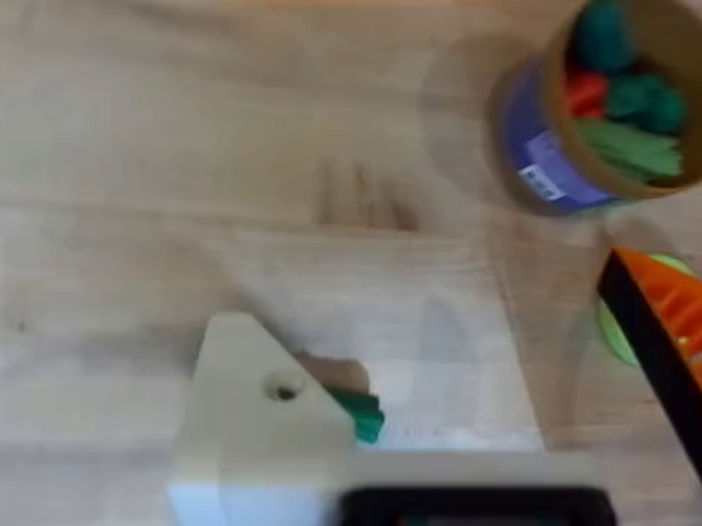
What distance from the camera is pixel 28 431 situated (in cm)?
31.8

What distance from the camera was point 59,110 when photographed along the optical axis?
37.2cm

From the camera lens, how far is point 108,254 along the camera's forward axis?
1.165ft

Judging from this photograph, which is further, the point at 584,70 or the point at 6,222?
the point at 584,70

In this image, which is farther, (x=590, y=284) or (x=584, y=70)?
(x=590, y=284)

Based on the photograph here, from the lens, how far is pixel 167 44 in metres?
0.403

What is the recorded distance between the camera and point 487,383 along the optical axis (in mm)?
394

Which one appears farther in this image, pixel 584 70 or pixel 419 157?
pixel 419 157

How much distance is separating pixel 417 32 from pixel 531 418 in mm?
331

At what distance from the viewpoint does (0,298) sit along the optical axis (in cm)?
33.3

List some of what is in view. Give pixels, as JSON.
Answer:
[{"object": "orange wedge", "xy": [691, 355]}, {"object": "plain white holder", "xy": [261, 402]}]

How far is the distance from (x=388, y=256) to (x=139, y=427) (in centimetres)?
20.6

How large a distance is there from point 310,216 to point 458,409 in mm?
177

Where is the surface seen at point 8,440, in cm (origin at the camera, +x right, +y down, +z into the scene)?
(-20.2, 10.5, 31.4)

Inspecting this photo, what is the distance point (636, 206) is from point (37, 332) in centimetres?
48.1

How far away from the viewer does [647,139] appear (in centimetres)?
38.8

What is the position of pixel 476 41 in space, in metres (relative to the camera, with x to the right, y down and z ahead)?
(0.112, -0.197, 0.477)

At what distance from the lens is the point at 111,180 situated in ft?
1.210
